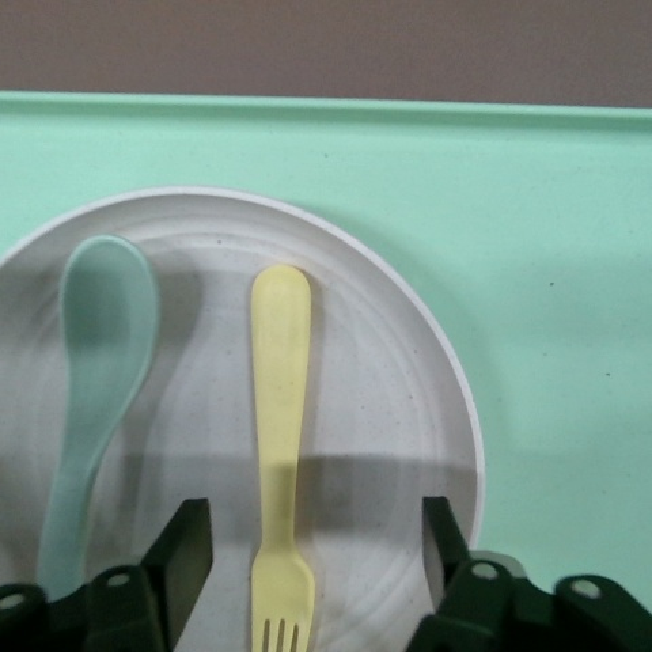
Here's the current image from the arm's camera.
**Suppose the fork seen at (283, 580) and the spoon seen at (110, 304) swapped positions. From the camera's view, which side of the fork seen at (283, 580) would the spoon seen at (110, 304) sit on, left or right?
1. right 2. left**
1. right

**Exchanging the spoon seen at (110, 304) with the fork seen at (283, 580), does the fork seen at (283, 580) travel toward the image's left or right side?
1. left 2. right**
1. left

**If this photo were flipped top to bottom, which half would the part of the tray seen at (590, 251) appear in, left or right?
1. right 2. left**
1. right

